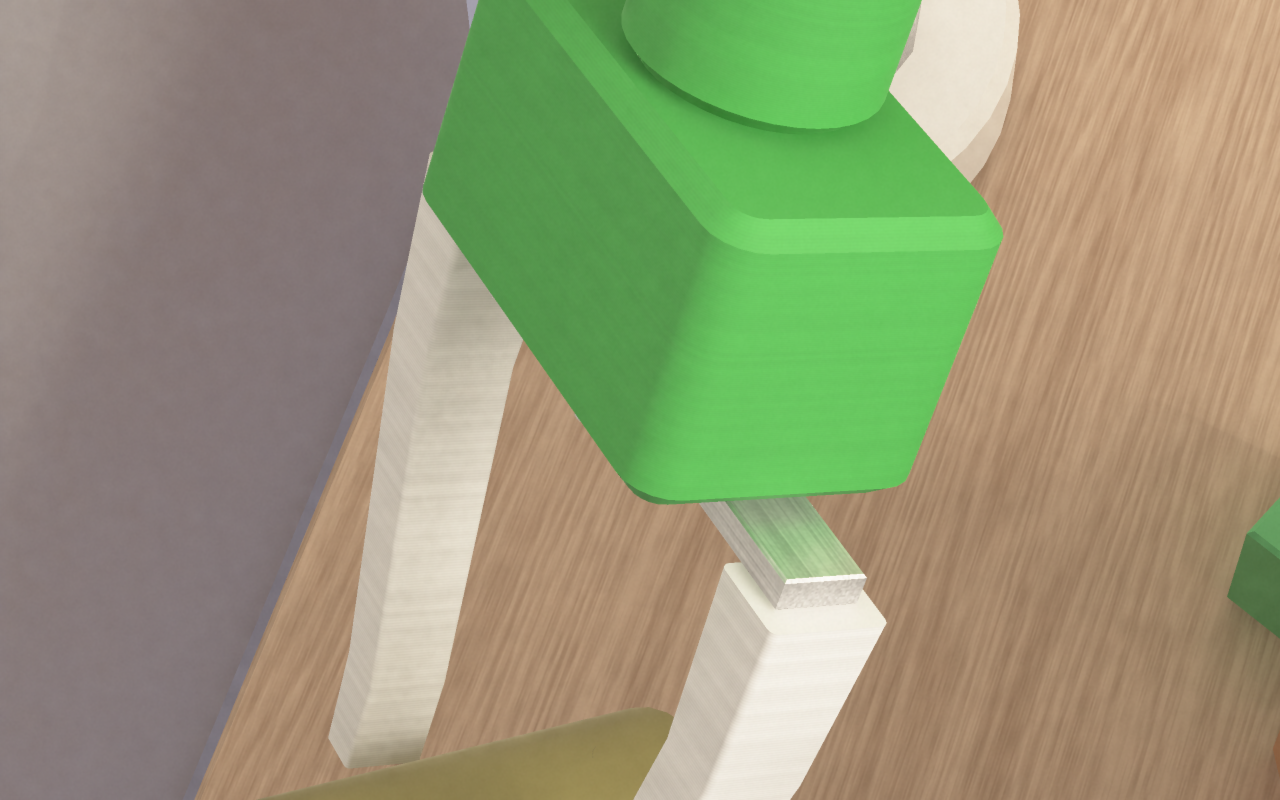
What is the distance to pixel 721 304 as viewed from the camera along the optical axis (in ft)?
1.858

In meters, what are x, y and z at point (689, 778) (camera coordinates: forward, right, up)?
(0.606, 0.008, -0.060)

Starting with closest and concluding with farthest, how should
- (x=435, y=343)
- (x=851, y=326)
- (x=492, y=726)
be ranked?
1. (x=851, y=326)
2. (x=435, y=343)
3. (x=492, y=726)

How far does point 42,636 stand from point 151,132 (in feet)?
0.621

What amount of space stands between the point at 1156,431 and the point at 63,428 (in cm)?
44.2

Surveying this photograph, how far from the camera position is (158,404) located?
4.653ft

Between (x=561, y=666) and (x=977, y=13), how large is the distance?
0.702ft

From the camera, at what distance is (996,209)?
3.482 ft

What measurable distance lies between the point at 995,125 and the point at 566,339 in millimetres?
471

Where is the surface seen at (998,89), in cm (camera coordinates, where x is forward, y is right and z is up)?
(104.1, 9.8, 8.5)

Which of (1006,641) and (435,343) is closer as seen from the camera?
(435,343)

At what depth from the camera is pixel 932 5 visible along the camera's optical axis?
1.049m

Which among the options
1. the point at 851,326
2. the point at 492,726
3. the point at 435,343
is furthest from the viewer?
the point at 492,726

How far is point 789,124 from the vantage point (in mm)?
582

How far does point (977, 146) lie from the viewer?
1.044 metres

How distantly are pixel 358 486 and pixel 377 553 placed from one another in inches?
13.00

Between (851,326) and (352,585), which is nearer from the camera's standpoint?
(851,326)

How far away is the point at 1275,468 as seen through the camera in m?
1.026

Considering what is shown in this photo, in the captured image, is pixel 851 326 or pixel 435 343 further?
pixel 435 343

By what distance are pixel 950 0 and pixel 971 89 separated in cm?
2.9

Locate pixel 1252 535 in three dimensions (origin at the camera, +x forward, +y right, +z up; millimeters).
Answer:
(970, 156, -34)

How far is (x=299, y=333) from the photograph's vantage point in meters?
1.588

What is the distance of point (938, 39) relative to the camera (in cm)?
104.5
